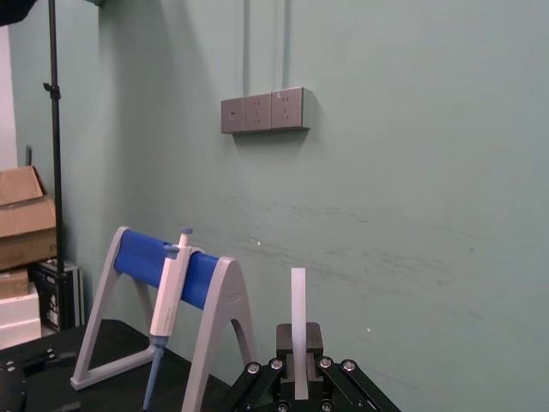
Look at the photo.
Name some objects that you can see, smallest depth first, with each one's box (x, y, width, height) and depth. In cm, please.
white pipette: [143, 228, 49, 183], 44.5 cm
blue and white pipette stand: [70, 227, 187, 185], 44.5 cm
black box: [28, 259, 57, 72], 110.4 cm
white box: [0, 318, 41, 31], 141.6 cm
white box: [0, 283, 39, 45], 142.6 cm
brown cardboard box: [0, 269, 28, 30], 144.7 cm
brown cardboard box: [0, 167, 57, 103], 151.5 cm

